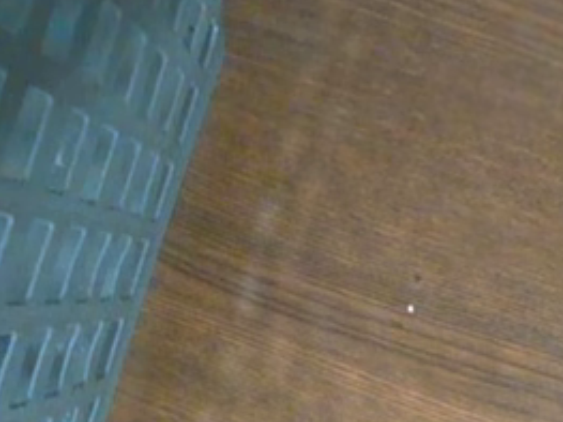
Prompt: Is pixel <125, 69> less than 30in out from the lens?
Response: Yes

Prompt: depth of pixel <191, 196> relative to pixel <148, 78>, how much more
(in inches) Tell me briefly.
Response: Looks like 2.9in.

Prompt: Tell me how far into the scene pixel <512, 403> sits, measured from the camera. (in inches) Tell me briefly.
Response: I'd estimate 12.7in.

